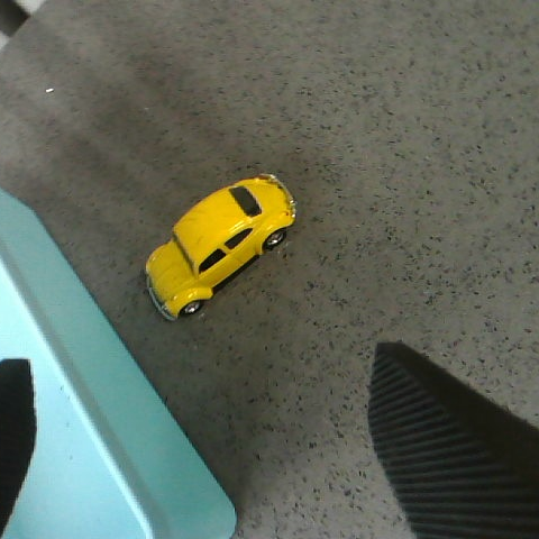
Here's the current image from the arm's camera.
estimated width of the yellow beetle:
48 mm
the yellow beetle measured length:
112 mm
the yellow beetle range from camera:
323 mm
